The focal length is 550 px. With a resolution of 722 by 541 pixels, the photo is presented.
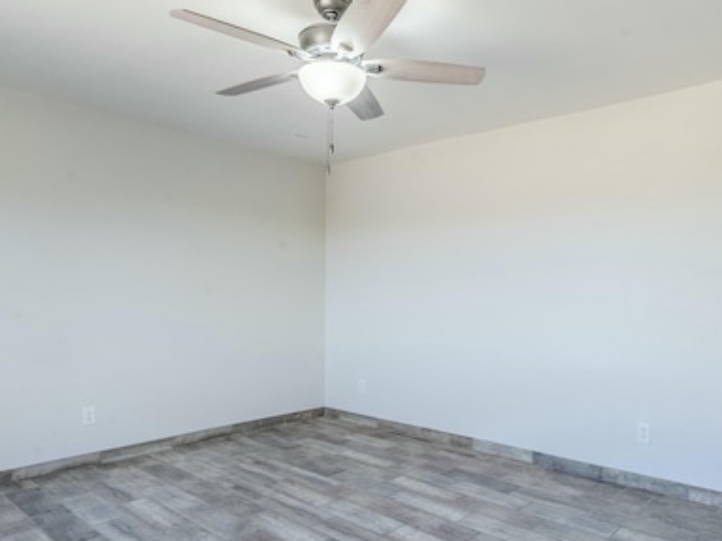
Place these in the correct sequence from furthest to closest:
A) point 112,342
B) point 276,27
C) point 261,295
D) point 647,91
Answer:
point 261,295 > point 112,342 > point 647,91 > point 276,27

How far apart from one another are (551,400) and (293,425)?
8.32ft

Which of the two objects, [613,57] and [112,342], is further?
[112,342]

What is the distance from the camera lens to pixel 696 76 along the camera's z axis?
311 centimetres

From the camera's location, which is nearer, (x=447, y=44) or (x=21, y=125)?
(x=447, y=44)

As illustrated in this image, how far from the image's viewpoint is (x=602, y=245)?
12.1 feet

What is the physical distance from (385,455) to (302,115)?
105 inches

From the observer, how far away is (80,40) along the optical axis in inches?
120

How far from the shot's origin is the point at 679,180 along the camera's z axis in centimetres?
332

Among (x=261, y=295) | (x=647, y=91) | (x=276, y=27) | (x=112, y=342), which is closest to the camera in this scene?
(x=276, y=27)

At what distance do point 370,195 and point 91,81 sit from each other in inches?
98.2

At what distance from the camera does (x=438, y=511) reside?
3.12 meters

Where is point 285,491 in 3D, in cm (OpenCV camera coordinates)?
(-47, 142, 352)

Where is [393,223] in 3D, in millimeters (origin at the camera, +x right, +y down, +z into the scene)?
(315, -428, 5146)

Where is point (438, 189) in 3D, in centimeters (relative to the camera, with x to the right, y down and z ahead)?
(68, -69, 477)

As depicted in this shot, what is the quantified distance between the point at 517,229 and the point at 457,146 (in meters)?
0.94

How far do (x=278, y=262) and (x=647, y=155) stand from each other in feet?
10.9

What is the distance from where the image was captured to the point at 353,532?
113 inches

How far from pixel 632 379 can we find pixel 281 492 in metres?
2.41

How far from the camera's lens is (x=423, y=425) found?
4.78 m

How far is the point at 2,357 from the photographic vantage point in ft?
12.5

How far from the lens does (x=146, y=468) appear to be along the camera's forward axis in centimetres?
405

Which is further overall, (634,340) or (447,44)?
(634,340)
